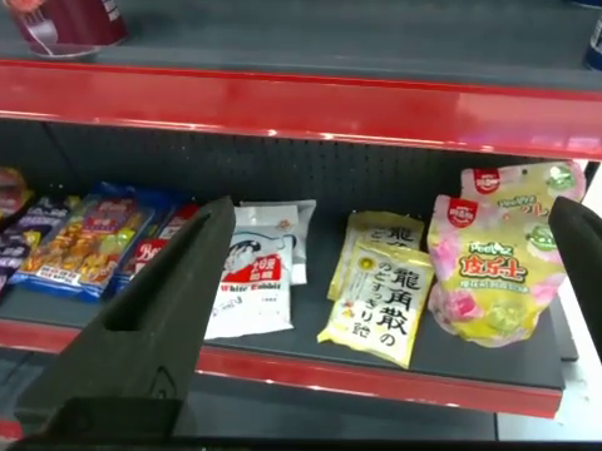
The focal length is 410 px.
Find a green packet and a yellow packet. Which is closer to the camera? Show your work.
Green packet: at (503, 256), depth: about 50.0 cm
Yellow packet: at (379, 295), depth: about 61.2 cm
Compare the depths: 50.0 < 61.2
Closer: green packet
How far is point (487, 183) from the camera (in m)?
0.543
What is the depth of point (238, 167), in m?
0.729
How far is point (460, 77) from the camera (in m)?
0.246
